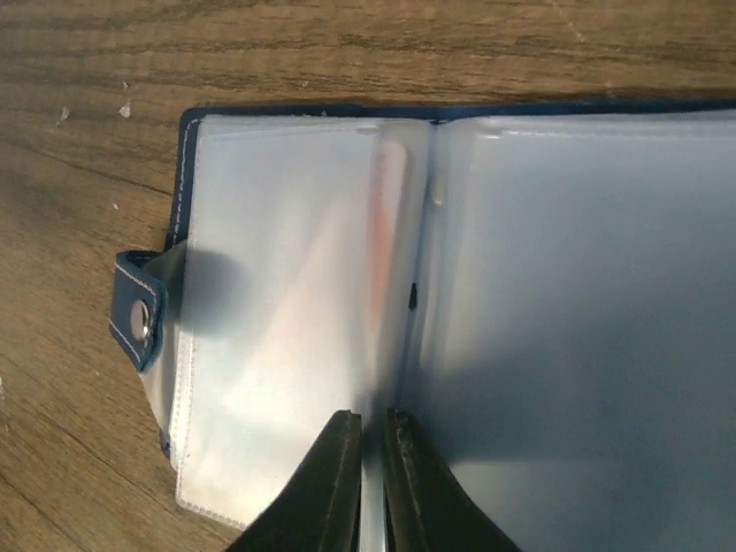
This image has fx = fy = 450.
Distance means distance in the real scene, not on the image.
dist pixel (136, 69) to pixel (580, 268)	139 mm.
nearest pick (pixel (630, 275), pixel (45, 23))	Pixel (630, 275).
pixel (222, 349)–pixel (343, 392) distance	34 mm.
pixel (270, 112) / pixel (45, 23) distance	110 mm.
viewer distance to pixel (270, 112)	115 mm.
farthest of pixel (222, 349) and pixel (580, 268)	Pixel (222, 349).
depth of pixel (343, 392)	94 mm.
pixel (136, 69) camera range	137 mm.
